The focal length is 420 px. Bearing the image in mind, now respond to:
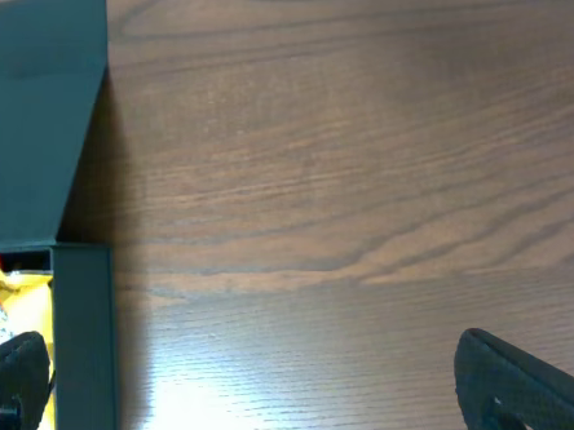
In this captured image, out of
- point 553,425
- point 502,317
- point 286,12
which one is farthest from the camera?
point 286,12

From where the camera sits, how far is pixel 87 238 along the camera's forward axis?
348 mm

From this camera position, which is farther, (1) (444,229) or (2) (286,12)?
(2) (286,12)

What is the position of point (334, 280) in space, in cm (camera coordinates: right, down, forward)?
(3.6, 5.1, 33.2)

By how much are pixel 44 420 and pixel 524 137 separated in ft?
1.301

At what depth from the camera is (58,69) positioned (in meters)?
0.359

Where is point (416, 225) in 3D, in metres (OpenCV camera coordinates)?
(0.098, 0.008, 0.331)

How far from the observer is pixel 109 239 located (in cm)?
34.7

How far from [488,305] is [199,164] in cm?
24.7

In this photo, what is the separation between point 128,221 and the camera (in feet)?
1.139

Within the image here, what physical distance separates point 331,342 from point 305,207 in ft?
0.350

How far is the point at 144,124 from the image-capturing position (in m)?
0.354

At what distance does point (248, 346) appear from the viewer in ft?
1.090

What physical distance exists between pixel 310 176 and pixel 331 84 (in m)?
0.077

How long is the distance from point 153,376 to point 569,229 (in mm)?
337

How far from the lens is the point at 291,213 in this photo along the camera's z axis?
33.9 cm

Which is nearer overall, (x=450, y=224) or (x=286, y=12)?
(x=450, y=224)

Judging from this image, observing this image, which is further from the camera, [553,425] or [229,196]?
[229,196]

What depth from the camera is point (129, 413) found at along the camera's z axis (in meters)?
0.334

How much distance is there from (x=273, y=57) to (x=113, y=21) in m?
0.154

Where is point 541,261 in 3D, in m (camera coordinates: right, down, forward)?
(0.184, 0.034, 0.323)

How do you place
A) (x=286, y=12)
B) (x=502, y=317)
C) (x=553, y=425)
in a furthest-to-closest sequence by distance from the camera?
(x=286, y=12), (x=502, y=317), (x=553, y=425)

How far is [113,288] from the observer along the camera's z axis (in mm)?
341
